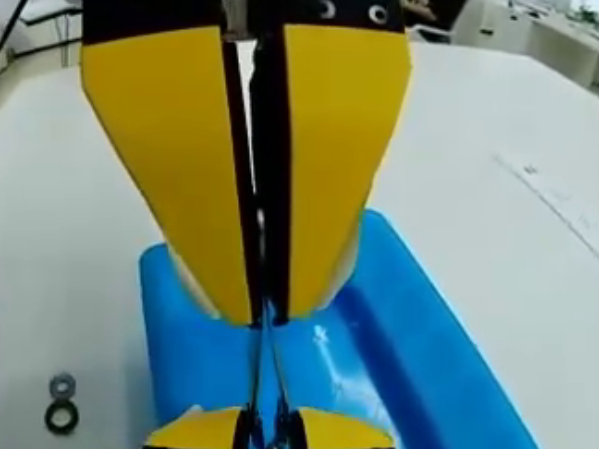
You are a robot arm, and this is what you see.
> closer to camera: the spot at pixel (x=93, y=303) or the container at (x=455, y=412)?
Between the spot at pixel (x=93, y=303) and the container at (x=455, y=412), the one more in the foreground is the container at (x=455, y=412).
